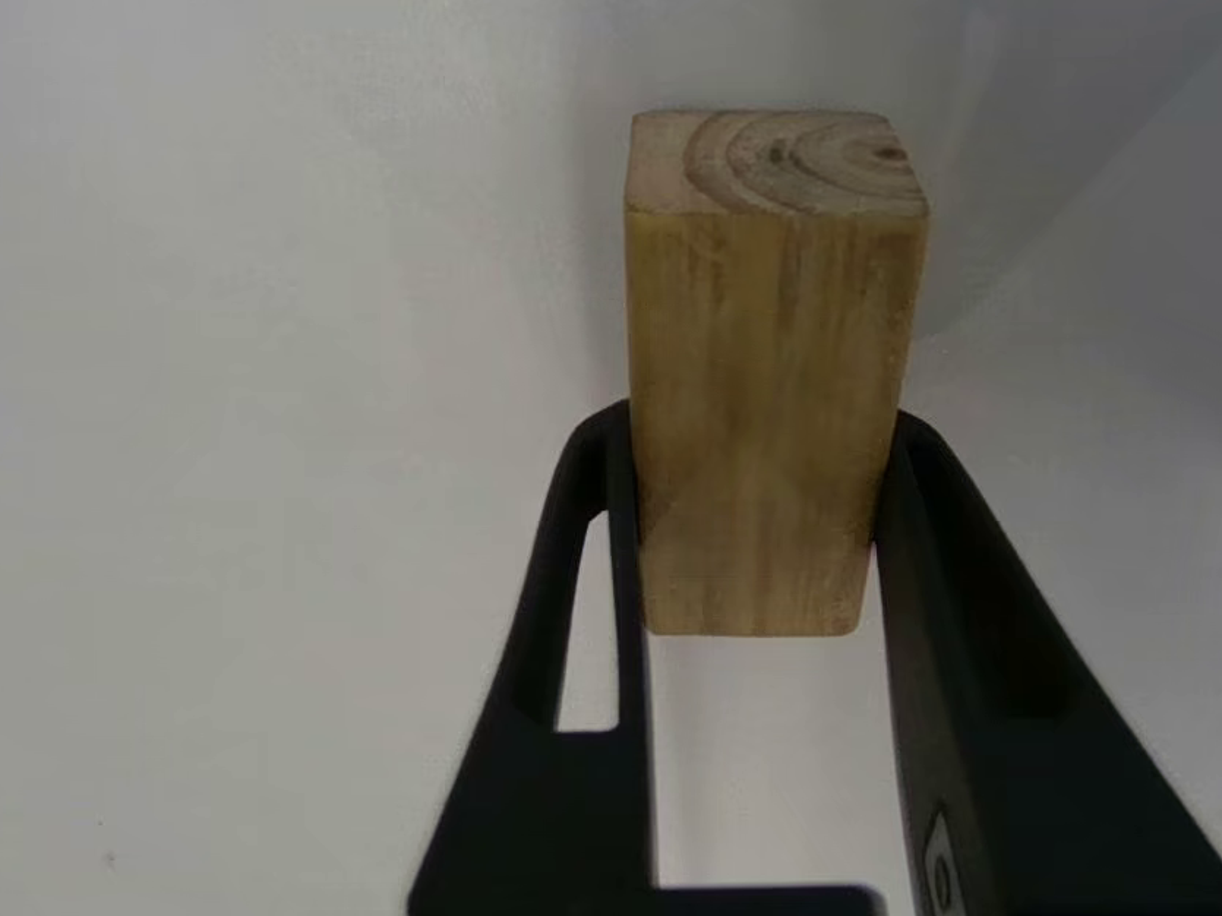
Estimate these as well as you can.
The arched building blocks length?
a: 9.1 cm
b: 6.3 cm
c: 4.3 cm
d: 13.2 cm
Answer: b
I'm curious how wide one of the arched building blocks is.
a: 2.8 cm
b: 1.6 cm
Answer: a
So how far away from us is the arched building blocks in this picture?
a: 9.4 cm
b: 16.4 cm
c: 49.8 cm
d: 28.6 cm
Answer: a
